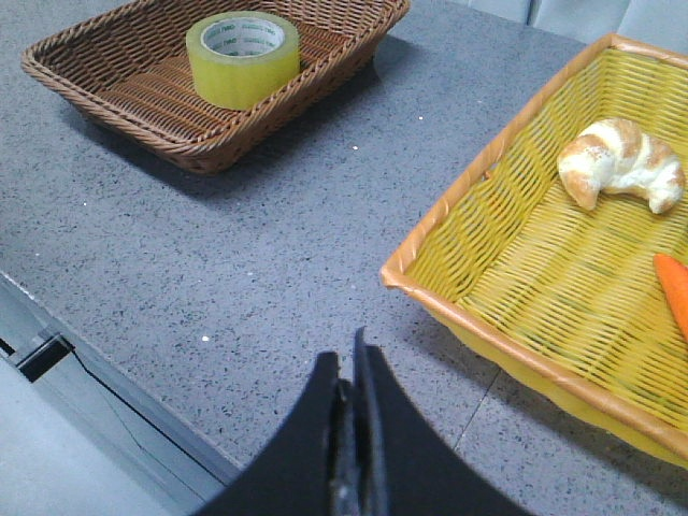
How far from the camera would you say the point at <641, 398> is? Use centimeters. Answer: 33.0 cm
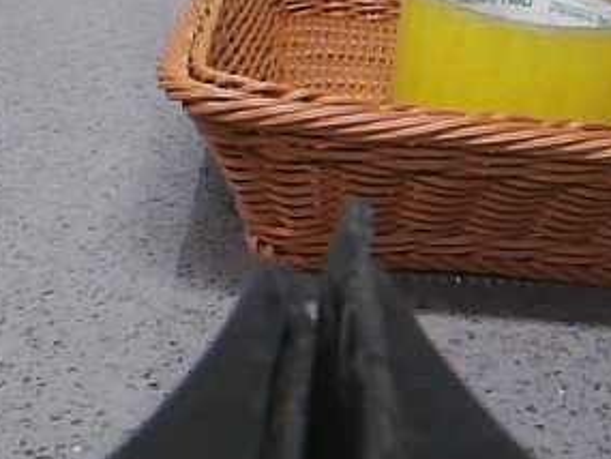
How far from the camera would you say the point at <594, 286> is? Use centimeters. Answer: 35.1 cm
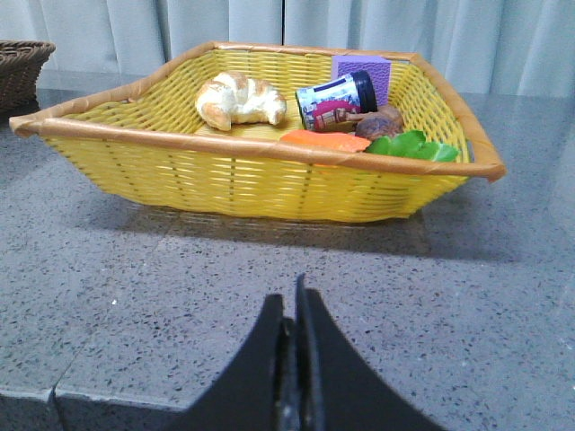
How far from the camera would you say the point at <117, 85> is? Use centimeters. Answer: 69.0 cm
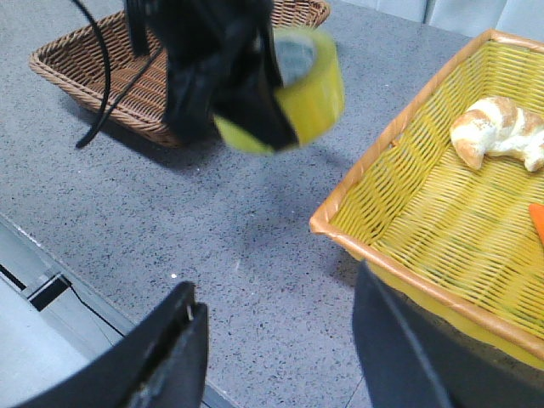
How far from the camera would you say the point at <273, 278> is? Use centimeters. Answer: 36.8 cm
